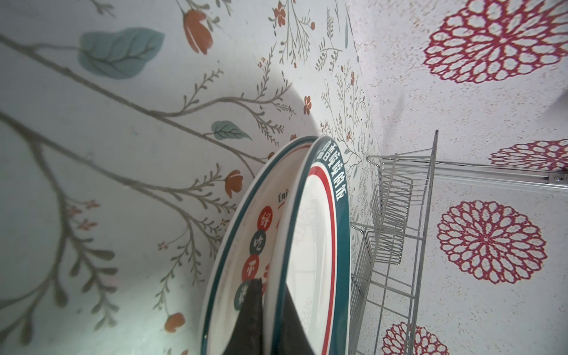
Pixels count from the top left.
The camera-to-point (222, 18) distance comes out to 102 mm.
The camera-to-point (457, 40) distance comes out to 289 mm.
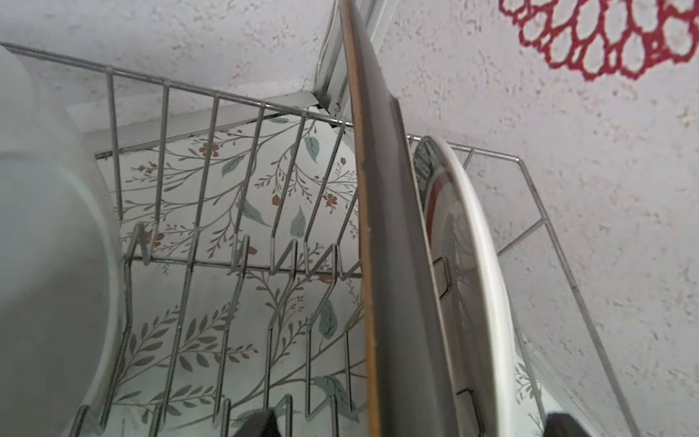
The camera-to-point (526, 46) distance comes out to 325 mm.
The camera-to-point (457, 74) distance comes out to 386 mm.
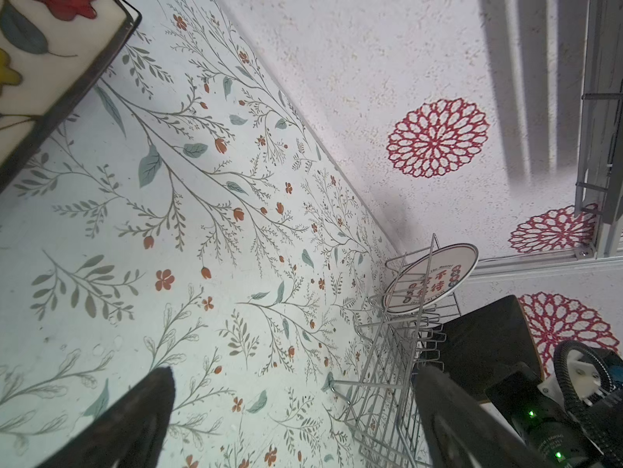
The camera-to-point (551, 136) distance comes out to 475 mm.
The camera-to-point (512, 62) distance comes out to 395 mm.
